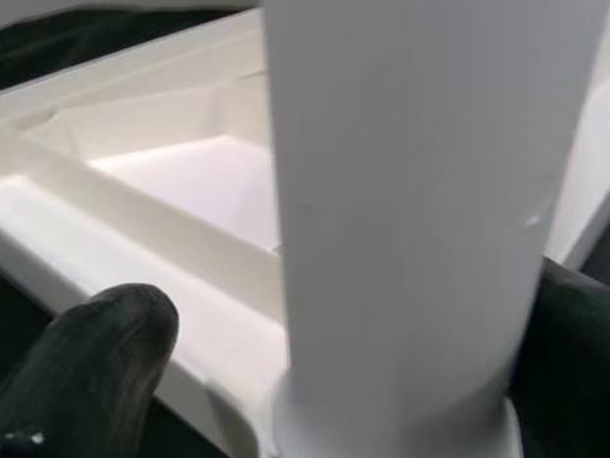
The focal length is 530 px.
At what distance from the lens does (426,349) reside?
0.065 m

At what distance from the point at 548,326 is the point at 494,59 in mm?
38

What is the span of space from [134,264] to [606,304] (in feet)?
0.478

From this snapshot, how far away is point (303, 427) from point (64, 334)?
37 mm

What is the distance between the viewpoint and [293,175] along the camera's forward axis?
6.3 centimetres

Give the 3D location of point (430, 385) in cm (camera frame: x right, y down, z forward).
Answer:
(1.6, 2.0, 6.7)

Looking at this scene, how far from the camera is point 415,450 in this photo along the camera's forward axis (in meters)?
0.072

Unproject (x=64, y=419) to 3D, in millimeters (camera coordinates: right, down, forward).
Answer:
(-27, 22, 58)

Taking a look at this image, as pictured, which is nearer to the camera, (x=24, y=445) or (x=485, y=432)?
(x=24, y=445)

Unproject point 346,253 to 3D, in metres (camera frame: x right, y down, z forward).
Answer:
(0.005, 0.003, 0.063)

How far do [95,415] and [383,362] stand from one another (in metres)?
0.036

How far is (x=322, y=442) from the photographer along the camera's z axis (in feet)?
0.249

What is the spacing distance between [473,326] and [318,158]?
1.08 inches

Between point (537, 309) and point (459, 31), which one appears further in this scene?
point (537, 309)

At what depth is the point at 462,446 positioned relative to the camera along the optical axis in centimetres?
7.3

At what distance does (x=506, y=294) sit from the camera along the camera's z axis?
0.209ft

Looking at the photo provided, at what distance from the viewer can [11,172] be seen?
0.251 meters

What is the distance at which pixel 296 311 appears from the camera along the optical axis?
72 mm

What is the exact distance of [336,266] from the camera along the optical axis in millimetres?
64

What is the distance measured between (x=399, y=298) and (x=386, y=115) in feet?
0.069
